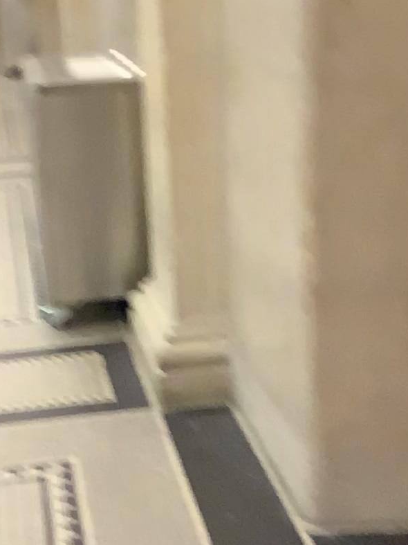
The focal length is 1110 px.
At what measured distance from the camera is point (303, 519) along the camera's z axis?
2981 millimetres

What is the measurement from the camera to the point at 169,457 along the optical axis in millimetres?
3414

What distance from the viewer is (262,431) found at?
3.35m

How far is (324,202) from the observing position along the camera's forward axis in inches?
106

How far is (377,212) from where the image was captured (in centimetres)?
270

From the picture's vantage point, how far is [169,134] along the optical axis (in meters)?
3.85

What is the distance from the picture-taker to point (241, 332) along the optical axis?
11.3 ft

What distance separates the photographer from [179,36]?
12.0ft

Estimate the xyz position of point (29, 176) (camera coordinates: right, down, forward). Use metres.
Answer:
(-0.69, -0.38, 4.37)

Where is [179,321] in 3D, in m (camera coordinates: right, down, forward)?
(-0.09, 0.17, 3.88)

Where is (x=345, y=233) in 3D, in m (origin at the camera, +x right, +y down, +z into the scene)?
(0.35, -0.09, 2.71)

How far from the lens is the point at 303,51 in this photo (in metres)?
2.62
